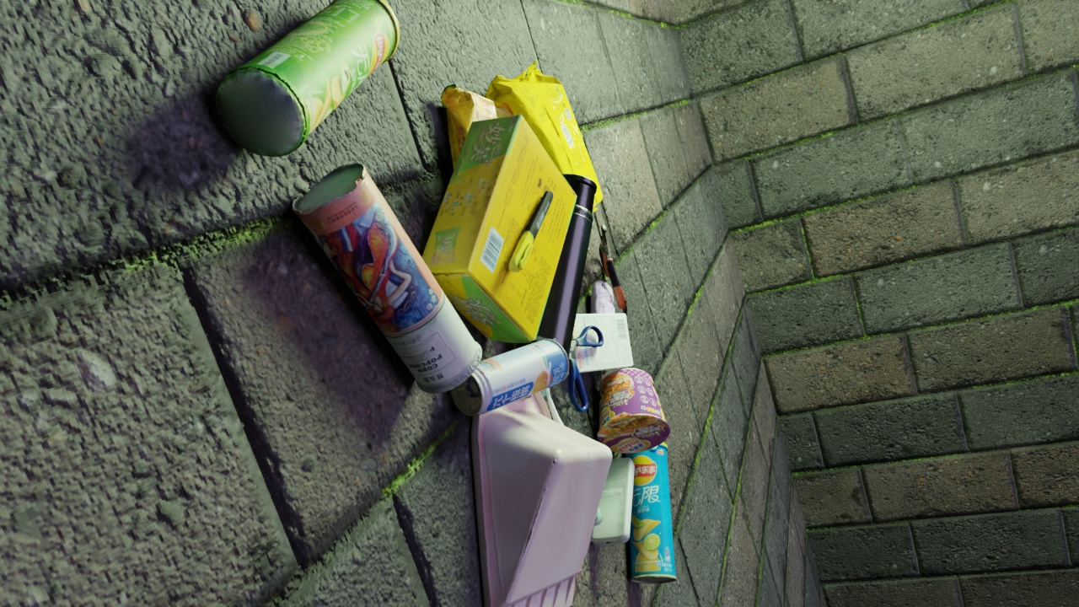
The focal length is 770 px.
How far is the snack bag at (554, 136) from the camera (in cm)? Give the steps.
Edges: (489, 84), (602, 198)
Real span across the line of sight ≈ 22.7 cm
Apparent span = √((602 - 489)² + (198 - 84)²) = 161 px
Distance from the camera = focal length × real span / apparent span = 770 × 22.7 / 161 = 108.6 cm
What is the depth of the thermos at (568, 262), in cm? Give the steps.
Edges: (583, 176), (555, 339)
Real span across the line of sight ≈ 21.0 cm
Apparent span = √((583 - 555)² + (339 - 176)²) = 165 px
Distance from the camera = focal length × real span / apparent span = 770 × 21.0 / 165 = 98.0 cm
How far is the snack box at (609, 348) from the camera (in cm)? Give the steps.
Edges: (570, 350), (632, 350)
Real span across the line of sight ≈ 9.3 cm
Apparent span = 632 - 570 = 62 px
Distance from the camera = focal length × real span / apparent span = 770 × 9.3 / 62 = 115.5 cm
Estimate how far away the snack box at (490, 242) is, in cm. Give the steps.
Edges: (529, 126), (471, 323)
Real span across the line of sight ≈ 23.3 cm
Apparent span = √((529 - 471)² + (323 - 126)²) = 205 px
Distance from the camera = focal length × real span / apparent span = 770 × 23.3 / 205 = 87.5 cm
